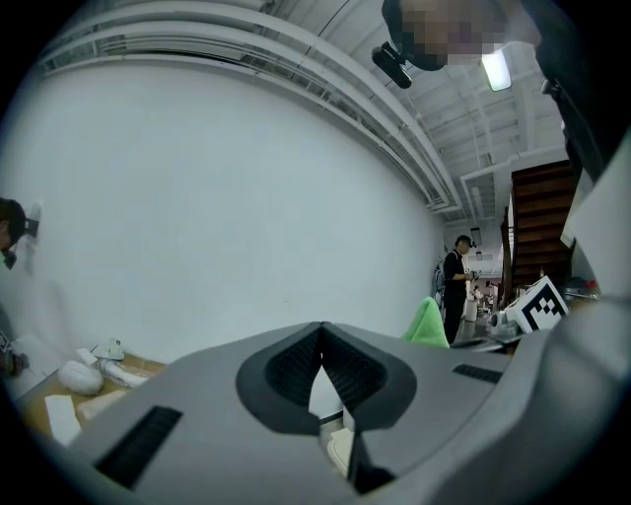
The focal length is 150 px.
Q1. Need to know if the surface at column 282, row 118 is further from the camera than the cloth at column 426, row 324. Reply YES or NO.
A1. YES.

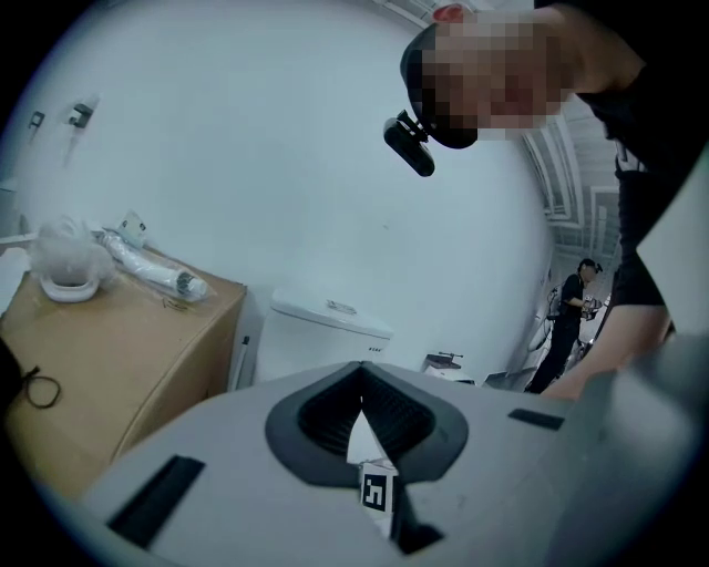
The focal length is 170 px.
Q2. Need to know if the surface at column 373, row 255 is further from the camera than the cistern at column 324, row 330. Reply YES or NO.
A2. YES.

